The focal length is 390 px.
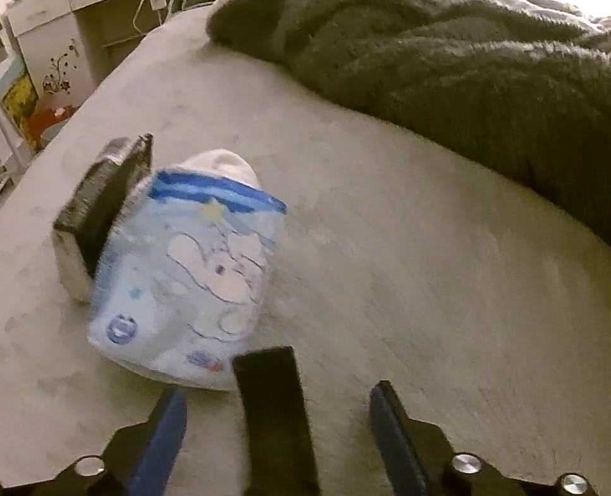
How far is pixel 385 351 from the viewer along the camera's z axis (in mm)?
137

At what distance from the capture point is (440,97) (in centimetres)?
22.1

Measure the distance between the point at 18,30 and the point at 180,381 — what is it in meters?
1.815

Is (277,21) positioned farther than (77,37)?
No

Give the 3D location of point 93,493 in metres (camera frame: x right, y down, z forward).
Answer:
(-0.043, 0.049, 0.058)

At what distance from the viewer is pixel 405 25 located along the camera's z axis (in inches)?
11.09

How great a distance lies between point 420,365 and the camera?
132mm

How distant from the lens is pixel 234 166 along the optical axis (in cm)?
17.8

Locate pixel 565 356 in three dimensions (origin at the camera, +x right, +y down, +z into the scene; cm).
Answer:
(10.3, 3.9, 12.4)

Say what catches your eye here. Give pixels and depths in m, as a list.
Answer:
- blue packet (193,279): 0.126 m

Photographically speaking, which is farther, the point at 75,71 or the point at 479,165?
the point at 75,71

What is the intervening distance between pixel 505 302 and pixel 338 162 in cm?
12.8

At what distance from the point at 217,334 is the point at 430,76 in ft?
0.669

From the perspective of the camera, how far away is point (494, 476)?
6.6 centimetres

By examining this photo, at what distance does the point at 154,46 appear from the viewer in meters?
0.578

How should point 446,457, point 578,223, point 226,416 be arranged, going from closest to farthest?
1. point 446,457
2. point 226,416
3. point 578,223

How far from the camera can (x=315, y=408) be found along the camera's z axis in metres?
0.123

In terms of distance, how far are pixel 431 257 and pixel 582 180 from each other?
96mm
